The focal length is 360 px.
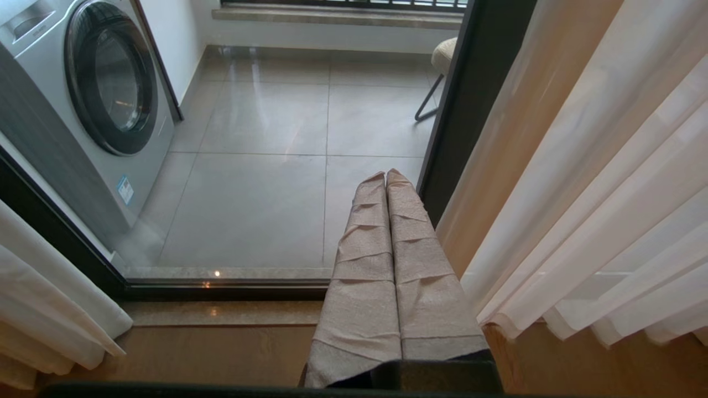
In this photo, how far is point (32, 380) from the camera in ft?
3.258

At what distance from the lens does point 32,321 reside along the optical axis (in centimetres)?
81.7

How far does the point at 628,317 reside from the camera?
1.170 metres

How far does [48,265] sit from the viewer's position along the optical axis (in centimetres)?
80.1

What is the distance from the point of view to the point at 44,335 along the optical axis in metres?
0.861

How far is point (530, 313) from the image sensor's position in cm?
107.3

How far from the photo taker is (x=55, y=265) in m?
0.815

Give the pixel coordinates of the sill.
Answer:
[221, 312]

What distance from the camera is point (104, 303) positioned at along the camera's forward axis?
999 mm
